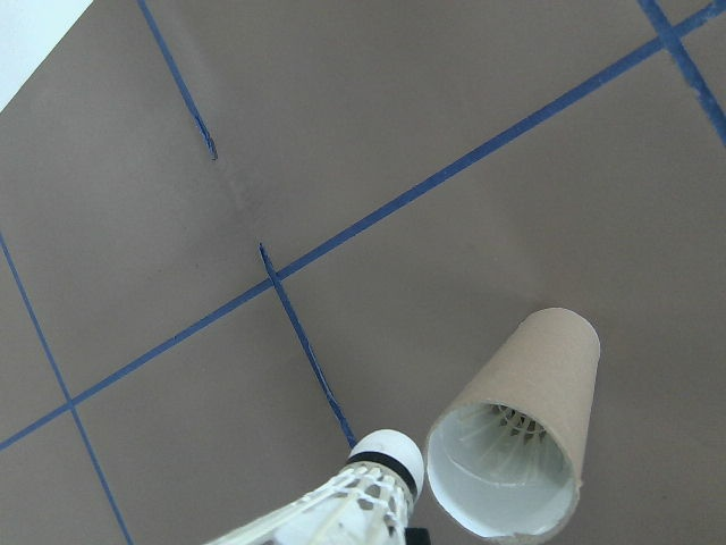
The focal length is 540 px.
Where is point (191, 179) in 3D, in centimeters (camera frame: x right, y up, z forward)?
(-18.3, 11.0, 57.2)

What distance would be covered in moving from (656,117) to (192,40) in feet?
1.425

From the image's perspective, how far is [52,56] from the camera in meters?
0.637

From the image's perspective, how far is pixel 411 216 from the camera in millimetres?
465

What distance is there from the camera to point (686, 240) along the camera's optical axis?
376 millimetres

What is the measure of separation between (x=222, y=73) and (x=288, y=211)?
0.509 feet

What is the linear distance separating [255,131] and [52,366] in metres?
0.464

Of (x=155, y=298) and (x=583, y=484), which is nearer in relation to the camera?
(x=583, y=484)

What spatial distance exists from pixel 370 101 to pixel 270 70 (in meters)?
0.111

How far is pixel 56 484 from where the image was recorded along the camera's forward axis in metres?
0.773

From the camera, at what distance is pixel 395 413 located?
50.1 cm

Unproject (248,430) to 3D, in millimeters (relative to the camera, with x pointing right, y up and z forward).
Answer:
(-124, -163, 587)

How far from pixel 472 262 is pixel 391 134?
131mm

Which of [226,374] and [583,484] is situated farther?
[226,374]

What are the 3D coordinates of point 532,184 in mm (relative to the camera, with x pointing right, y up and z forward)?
(133, 76, 417)

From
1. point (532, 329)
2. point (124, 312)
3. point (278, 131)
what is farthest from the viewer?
point (124, 312)

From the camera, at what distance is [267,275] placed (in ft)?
1.789

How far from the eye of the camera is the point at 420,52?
0.439 meters

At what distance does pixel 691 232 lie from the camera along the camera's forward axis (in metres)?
0.374

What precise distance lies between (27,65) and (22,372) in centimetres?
42.2

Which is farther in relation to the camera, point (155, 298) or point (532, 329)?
point (155, 298)

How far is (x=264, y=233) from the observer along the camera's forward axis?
53.8cm

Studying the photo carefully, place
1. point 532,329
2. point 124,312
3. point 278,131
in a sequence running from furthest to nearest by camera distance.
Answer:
point 124,312
point 278,131
point 532,329
